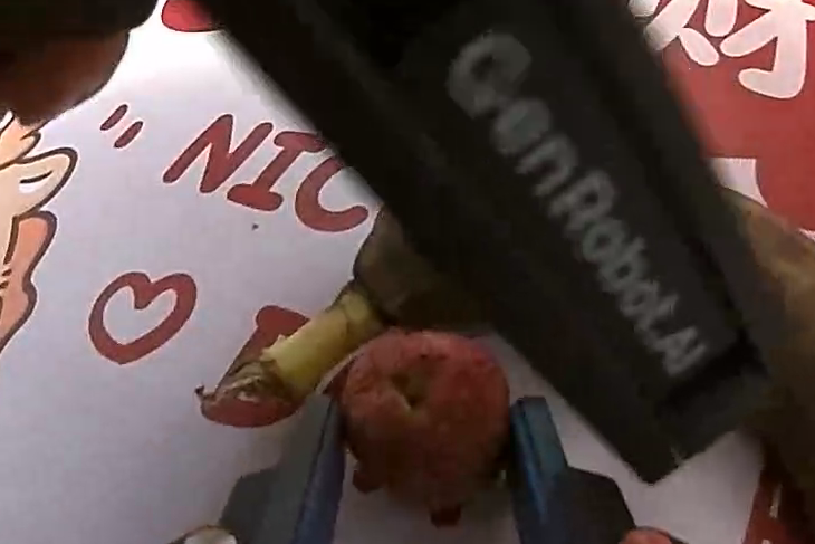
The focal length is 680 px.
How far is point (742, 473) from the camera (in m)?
0.12
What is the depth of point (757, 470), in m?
0.12
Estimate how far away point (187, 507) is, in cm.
12.8
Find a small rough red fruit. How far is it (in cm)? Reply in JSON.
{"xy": [423, 399], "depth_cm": 10.8}
